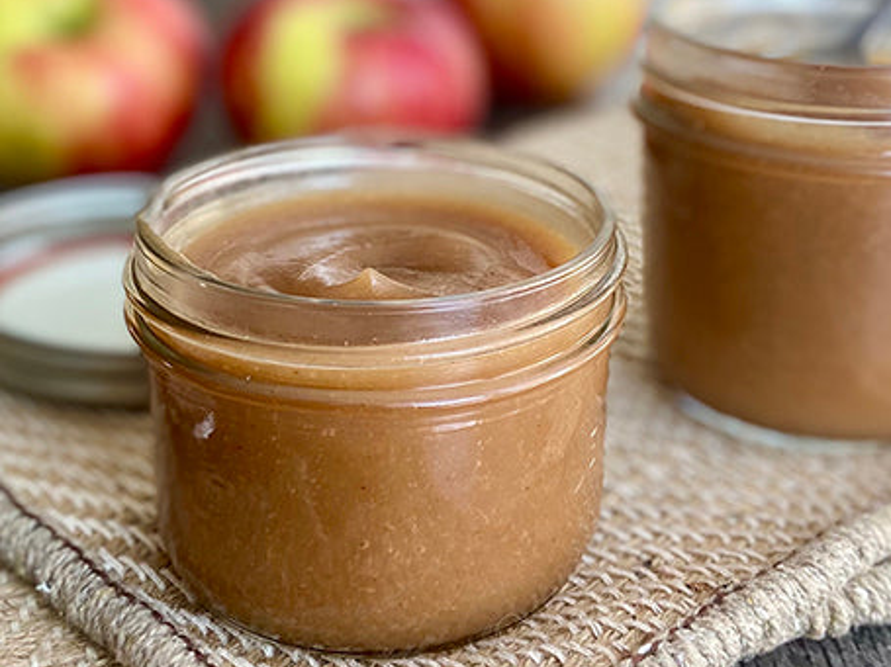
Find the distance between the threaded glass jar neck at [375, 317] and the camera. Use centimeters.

29.0

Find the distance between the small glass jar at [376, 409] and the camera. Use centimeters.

29.2

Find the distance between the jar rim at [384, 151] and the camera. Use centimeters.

34.7

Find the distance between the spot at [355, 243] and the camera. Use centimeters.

32.1

